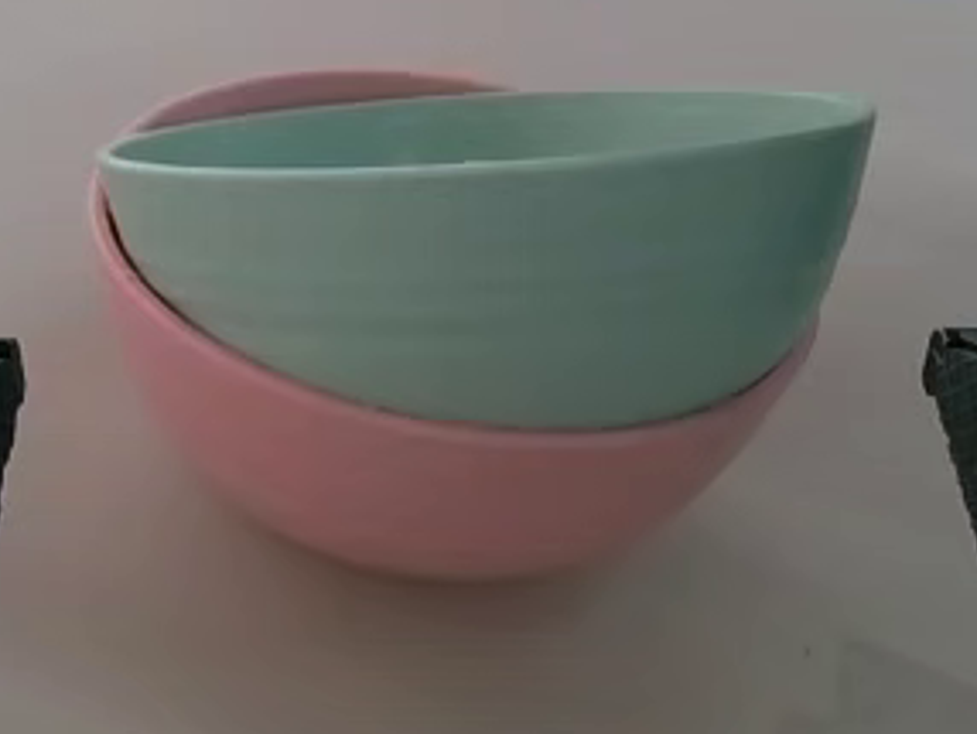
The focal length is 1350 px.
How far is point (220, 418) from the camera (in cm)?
21.4
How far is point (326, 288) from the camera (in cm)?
19.5
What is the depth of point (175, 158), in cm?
25.7
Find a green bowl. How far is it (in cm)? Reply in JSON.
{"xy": [517, 257], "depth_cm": 18.7}
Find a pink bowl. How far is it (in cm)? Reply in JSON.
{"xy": [380, 493], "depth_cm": 20.8}
